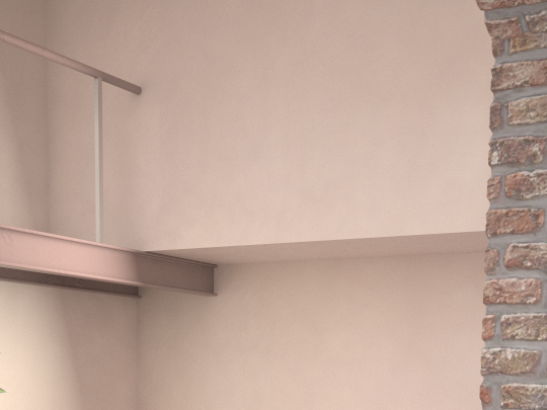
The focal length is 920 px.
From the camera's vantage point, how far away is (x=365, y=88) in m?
5.19

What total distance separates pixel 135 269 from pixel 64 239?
22.6 inches

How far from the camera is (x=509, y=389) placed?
2024 millimetres

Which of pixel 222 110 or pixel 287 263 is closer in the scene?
pixel 222 110

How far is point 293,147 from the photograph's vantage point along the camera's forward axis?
5412mm

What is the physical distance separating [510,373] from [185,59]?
13.9 feet

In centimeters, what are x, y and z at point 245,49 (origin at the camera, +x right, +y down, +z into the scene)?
(-14, -83, 571)

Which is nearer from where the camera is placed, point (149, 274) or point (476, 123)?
point (476, 123)

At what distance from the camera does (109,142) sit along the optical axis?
20.5 ft

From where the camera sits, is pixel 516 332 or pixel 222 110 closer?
pixel 516 332

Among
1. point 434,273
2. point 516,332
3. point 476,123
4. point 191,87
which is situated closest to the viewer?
point 516,332

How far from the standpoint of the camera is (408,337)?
5543mm

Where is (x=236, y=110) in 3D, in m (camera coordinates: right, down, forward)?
(-0.20, -0.50, 5.69)

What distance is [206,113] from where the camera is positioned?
229 inches

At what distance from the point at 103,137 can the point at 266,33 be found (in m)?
1.32

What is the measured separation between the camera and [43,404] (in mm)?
6088

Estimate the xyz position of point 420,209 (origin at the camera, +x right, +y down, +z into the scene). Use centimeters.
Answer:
(75, 1, 488)

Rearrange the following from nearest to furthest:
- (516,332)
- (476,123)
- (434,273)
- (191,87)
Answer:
(516,332), (476,123), (434,273), (191,87)

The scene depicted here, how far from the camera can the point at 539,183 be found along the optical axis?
2.07 meters

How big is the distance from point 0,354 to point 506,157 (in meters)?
4.48

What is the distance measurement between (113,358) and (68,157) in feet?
4.41

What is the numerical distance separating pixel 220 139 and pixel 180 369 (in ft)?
5.69

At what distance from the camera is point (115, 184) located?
6170mm
